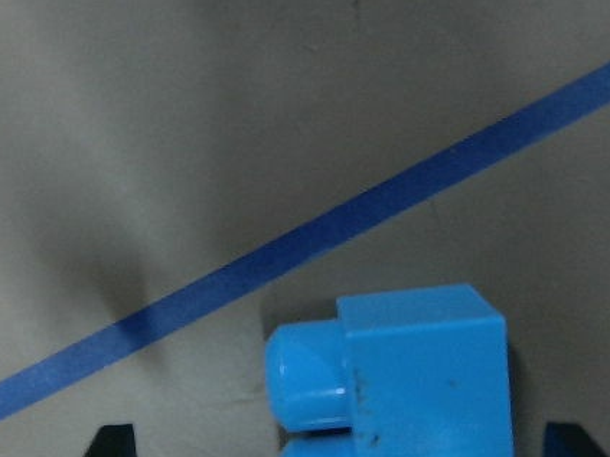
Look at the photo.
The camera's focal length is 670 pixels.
From this vantage point, how far off is the spot at pixel column 603, row 58? Roughly is fine. Spell it out. eighteen centimetres
Estimate the real-world distance between the spot at pixel column 586, row 108 and the spot at pixel column 405, row 48. Roughly is fine. Spell it out. five centimetres
what is distance of the spot at pixel column 123, row 9 to the camera
Roughly is fine. Spell it out. seventeen centimetres
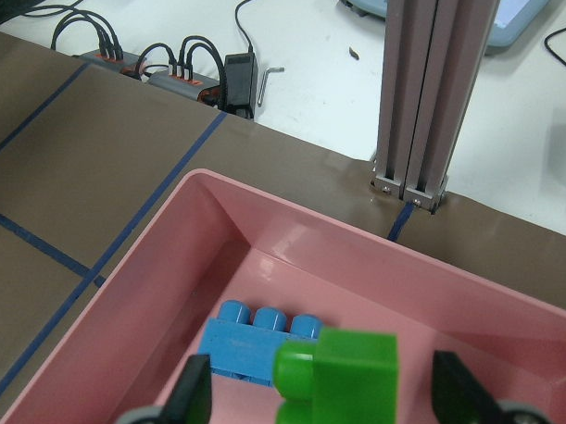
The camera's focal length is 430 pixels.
From this vantage point, how far off is the spot at pixel column 135, row 52? Roughly is fine. Spell it out. seventy centimetres
Estimate the real-world distance between the spot at pixel column 294, row 80 and the spot at pixel column 83, row 215. Roughly is fine. Spell it out. thirty-five centimetres
what is distance of the spot at pixel column 238, row 145 to the camera
Roughly is fine. Spell it out. forty-nine centimetres
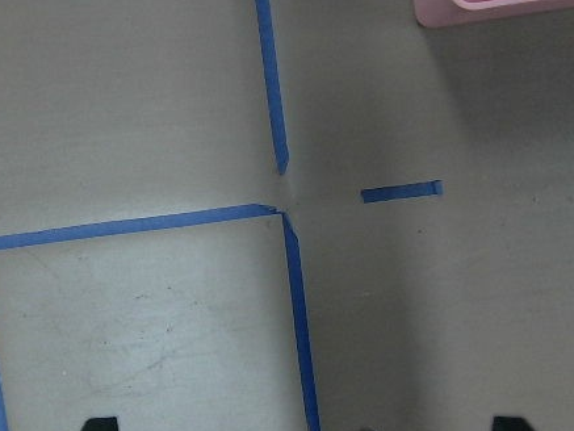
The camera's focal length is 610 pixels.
From this vantage point, how far off is the spot at pixel column 47, row 16? Roughly is fine. Spell it out. forty-three centimetres
Estimate the real-world distance between the spot at pixel column 516, row 150 and the spot at pixel column 153, row 329. Roughly is fine. Spell it out. thirty-one centimetres
what is distance of the spot at pixel column 402, row 234 to the camera
Roughly is fine. Spell it out. forty-six centimetres
